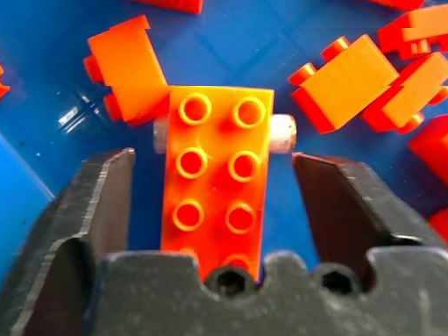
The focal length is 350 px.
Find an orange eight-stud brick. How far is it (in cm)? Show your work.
Location: (216, 172)
Opposite edges: (165, 180), (265, 186)
Size in the image = sqrt((265 - 165)**2 + (186 - 180)**2) = 100 px
Real size ~ 3.1 cm
Depth = focal length * real size / size in the image = 350 * 3.1 / 100 = 10.8 cm
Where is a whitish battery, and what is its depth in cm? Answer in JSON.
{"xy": [285, 131], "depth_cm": 11.3}
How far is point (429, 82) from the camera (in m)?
0.122
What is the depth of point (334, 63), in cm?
12.0
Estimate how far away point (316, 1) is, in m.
0.143
